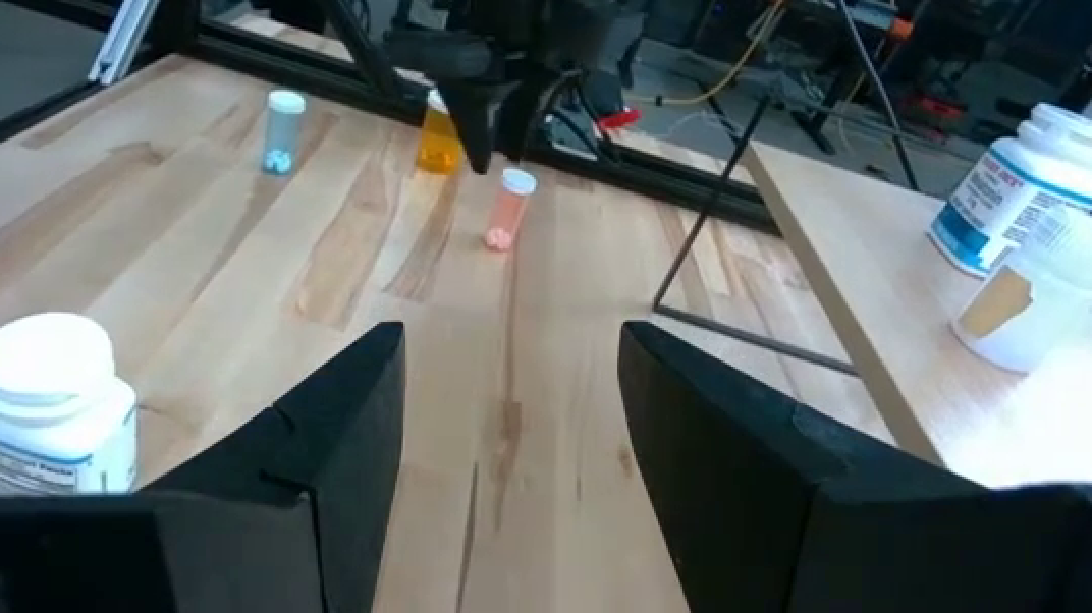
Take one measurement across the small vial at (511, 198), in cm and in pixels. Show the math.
Actual size ≈ 6.6 cm
Endpoints: (491, 249), (522, 171)
Size in the image = √((522 - 491)² + (249 - 171)²) = 84 px
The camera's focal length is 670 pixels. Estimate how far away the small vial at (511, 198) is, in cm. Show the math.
Distance = focal length · actual size / size in the image = 670 · 6.6 / 84 = 52.6 cm
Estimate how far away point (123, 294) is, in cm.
37.5
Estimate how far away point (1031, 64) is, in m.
3.57
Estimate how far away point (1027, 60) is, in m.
3.57
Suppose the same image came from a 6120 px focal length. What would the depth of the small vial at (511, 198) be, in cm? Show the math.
Distance = focal length · actual size / size in the image = 6120 · 6.6 / 84 = 480.9 cm
